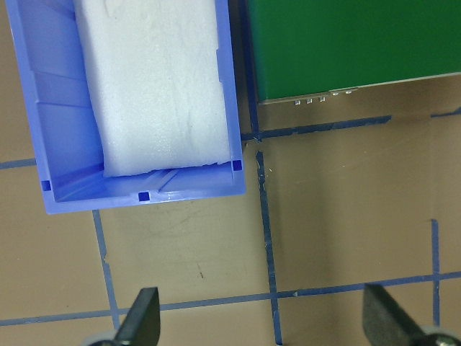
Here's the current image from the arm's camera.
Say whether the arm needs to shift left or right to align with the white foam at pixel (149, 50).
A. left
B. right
A
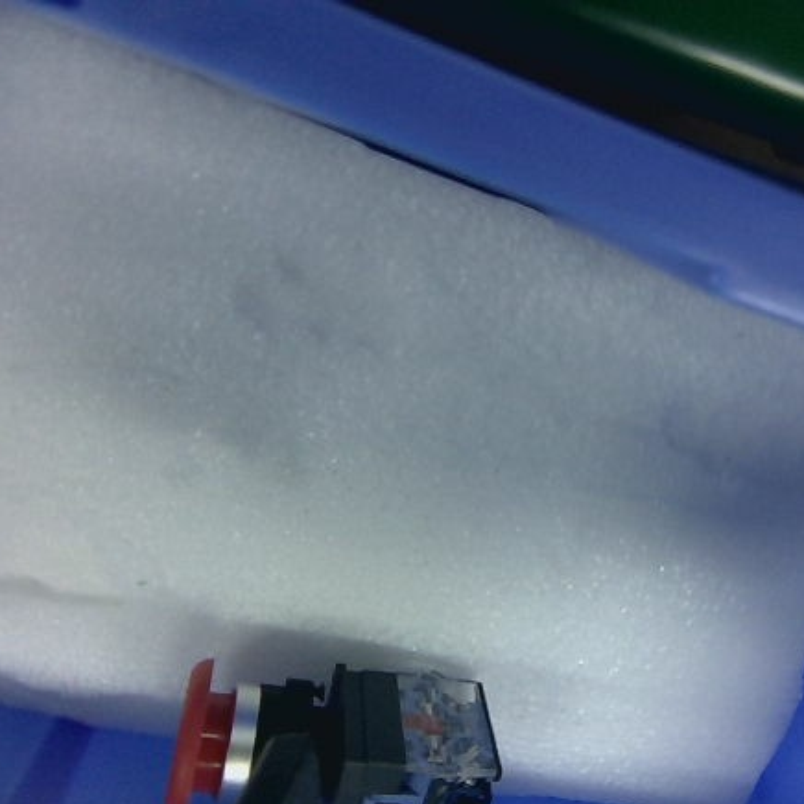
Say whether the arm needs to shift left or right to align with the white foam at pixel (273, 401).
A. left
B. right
A
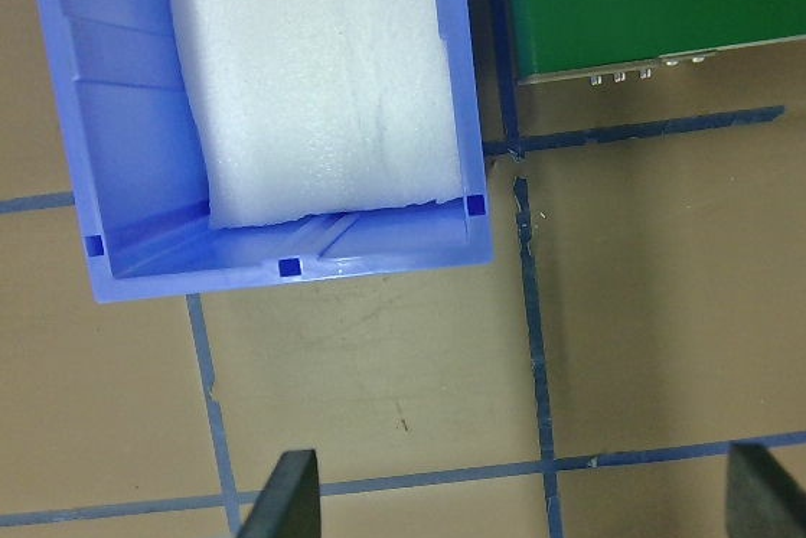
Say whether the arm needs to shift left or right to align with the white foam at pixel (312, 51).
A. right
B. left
B
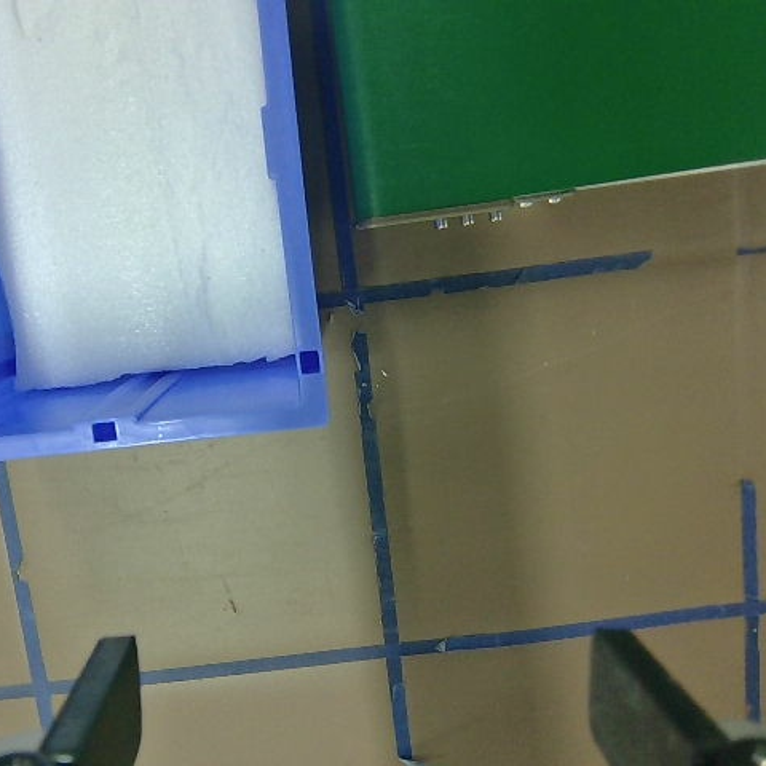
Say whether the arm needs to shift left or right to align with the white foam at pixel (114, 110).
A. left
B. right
A
